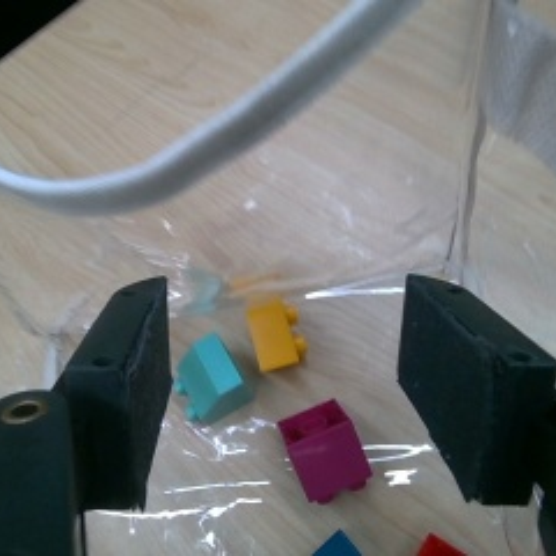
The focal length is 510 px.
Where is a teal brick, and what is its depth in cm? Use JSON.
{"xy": [216, 376], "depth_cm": 24.3}
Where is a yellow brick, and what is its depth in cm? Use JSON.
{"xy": [274, 337], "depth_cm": 24.4}
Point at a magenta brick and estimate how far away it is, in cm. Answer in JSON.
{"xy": [325, 450], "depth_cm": 22.2}
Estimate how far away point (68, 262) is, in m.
0.330
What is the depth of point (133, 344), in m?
0.078
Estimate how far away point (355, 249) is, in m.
0.295
